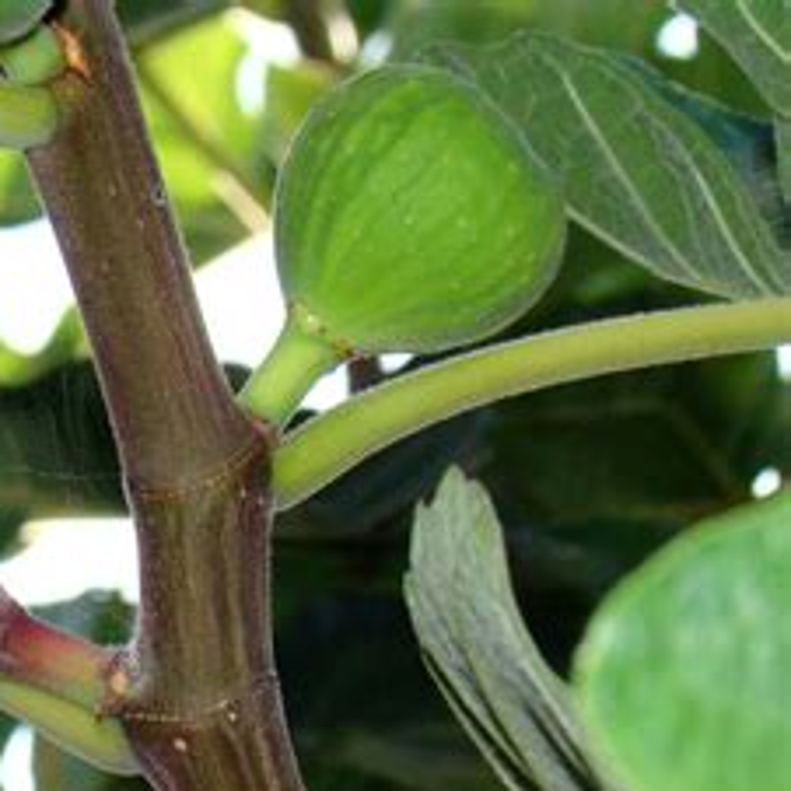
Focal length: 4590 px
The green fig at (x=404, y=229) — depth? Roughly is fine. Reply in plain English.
From the lens, the green fig at (x=404, y=229) is about 46 cm away.
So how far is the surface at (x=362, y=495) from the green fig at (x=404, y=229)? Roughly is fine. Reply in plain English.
From the surface at (x=362, y=495) to the green fig at (x=404, y=229) it is 24 cm.
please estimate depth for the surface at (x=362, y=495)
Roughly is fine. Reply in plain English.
The image puts the surface at (x=362, y=495) at a depth of 70 cm.
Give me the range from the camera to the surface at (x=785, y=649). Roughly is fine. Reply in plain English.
In camera coordinates, the surface at (x=785, y=649) has a depth of 31 cm.
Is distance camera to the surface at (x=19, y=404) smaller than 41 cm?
No.
